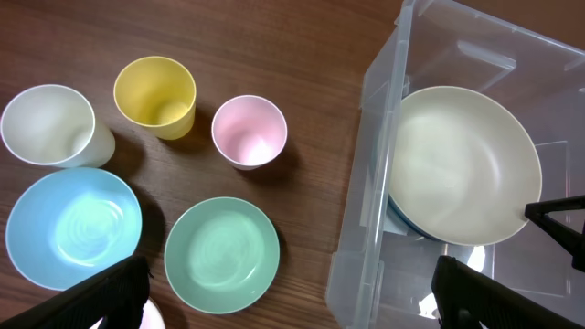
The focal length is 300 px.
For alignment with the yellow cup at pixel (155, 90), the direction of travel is left.
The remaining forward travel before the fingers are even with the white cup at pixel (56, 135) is two hundred thirty millimetres.
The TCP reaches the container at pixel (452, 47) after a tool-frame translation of two hundred two millimetres to the right, forty-two millimetres up and three hundred thirty-four millimetres forward.
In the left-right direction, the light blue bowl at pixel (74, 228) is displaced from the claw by two hundred forty-three millimetres to the left.
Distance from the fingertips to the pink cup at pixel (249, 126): two hundred ninety-six millimetres.
